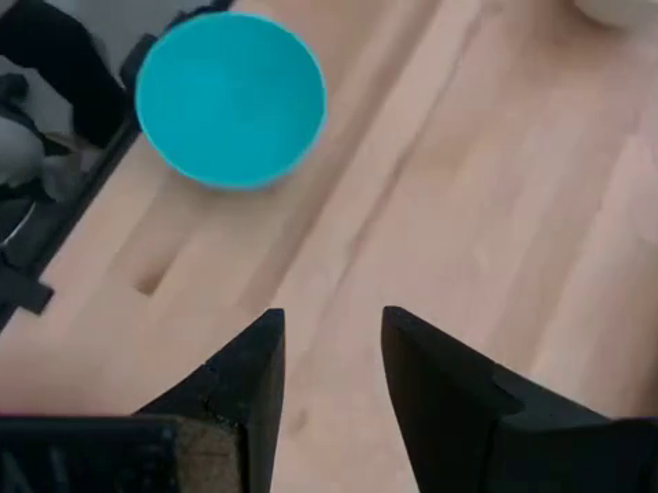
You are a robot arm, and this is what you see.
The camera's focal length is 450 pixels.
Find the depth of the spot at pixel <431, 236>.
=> 426 millimeters
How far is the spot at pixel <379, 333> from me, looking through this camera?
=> 399 millimeters
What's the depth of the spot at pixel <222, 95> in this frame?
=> 397 millimeters
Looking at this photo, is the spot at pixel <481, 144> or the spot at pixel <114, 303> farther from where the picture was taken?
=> the spot at pixel <481, 144>
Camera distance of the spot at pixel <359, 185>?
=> 426 millimeters
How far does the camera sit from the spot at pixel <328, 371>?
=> 384 millimeters
